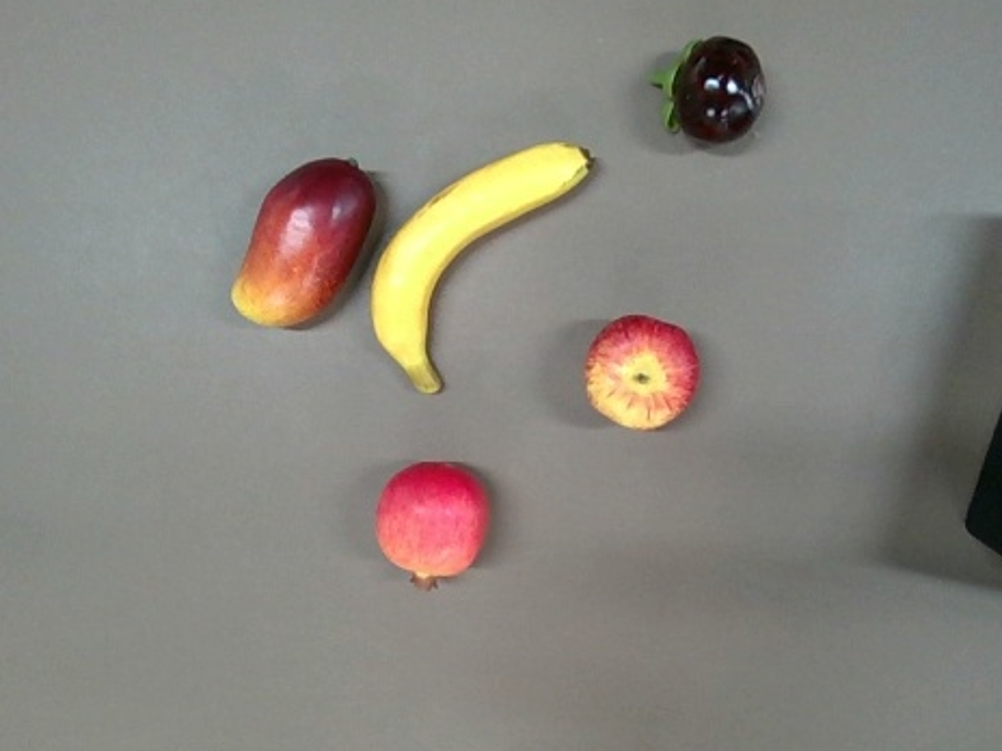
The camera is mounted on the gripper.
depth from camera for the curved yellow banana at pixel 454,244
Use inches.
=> 21.4
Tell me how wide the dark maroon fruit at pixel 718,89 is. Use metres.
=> 0.060
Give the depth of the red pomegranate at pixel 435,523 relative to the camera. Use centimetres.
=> 54.9
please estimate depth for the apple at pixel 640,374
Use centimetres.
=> 52.7
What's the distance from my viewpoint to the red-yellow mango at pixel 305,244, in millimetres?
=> 527
